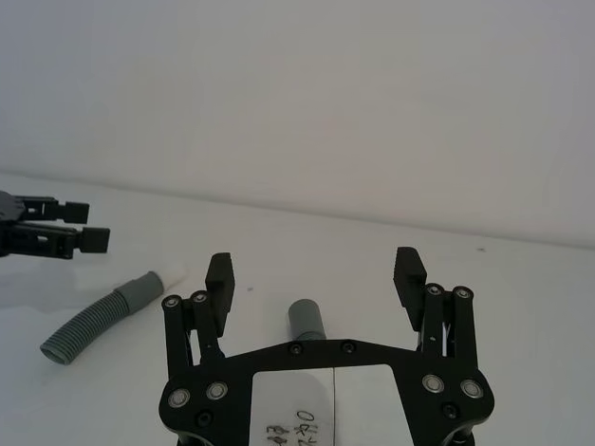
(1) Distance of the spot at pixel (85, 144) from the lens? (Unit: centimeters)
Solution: About 48 cm from the camera.
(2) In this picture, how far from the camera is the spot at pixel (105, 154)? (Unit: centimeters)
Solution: Maybe 49 cm.
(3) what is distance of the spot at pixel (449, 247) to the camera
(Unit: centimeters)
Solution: 43 cm, roughly.
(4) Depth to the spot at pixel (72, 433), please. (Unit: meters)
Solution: 0.25 m, roughly.
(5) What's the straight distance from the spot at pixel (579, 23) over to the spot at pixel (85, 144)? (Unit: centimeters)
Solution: ~55 cm
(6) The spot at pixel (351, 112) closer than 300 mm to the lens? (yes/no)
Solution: no
